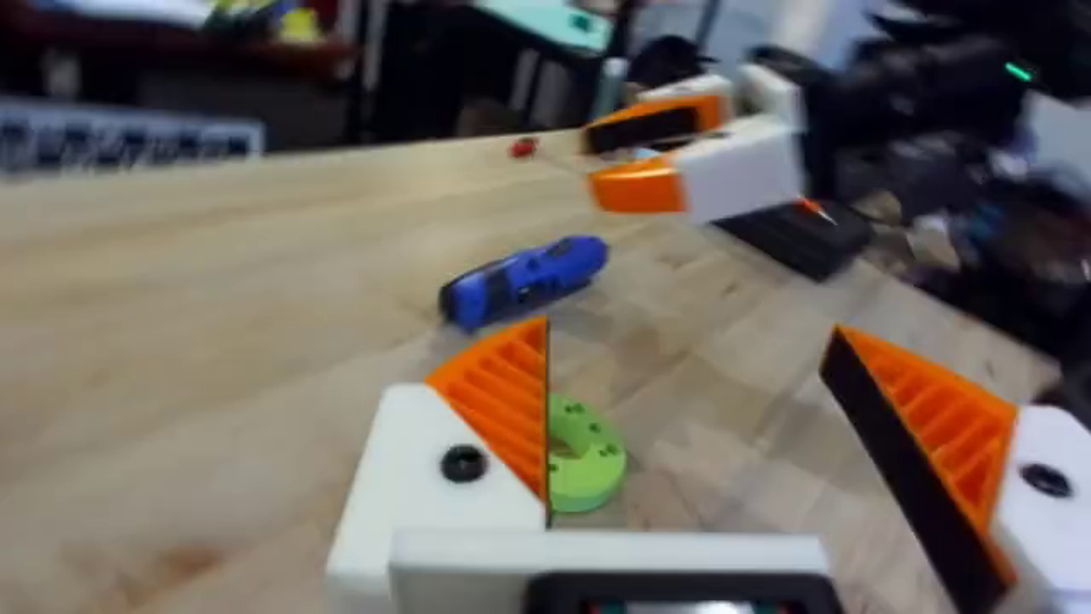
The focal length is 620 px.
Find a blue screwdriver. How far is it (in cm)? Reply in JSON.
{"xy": [524, 280], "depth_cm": 51.2}
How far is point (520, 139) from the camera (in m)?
0.900
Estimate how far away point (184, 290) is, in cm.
43.3
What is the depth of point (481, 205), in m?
0.695
